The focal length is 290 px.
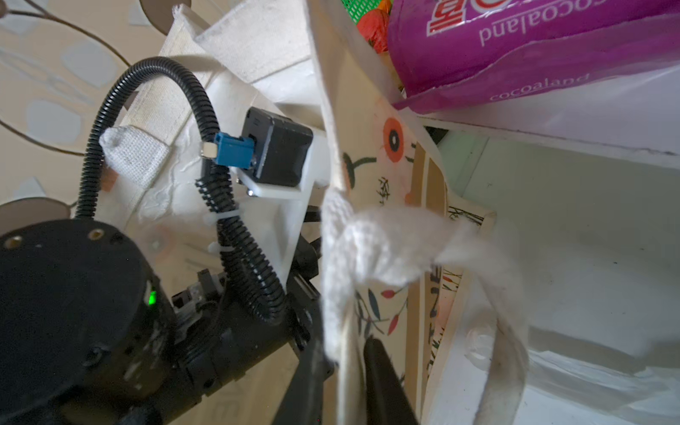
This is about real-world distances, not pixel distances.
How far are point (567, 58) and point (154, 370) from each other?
0.649ft

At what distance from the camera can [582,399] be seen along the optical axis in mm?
230

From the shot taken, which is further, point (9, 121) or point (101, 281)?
point (9, 121)

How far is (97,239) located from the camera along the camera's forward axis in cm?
10.2

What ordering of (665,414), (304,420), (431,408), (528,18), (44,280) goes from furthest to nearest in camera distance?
(431,408) → (665,414) → (528,18) → (44,280) → (304,420)

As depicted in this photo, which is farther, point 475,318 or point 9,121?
point 9,121

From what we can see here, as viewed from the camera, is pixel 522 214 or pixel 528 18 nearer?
pixel 528 18

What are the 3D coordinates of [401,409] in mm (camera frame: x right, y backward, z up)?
(14, -69, -43)

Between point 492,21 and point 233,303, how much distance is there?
181mm

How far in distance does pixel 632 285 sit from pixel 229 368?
304 millimetres

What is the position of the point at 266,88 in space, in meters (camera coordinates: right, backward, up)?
(-0.037, -0.143, 0.059)

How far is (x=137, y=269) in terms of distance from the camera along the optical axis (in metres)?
0.098

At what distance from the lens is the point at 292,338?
18.4 cm

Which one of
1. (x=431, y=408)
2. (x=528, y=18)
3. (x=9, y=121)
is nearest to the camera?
(x=528, y=18)

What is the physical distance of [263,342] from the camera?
0.166 metres

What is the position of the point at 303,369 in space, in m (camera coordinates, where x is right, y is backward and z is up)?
(-0.010, -0.083, -0.041)

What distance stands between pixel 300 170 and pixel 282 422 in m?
0.105

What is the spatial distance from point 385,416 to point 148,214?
232 mm

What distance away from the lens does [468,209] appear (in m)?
0.327

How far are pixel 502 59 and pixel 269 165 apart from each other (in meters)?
0.113

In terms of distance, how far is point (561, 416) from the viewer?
0.234m

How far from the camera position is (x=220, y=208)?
14.3cm

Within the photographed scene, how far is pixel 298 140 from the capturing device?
0.467 ft
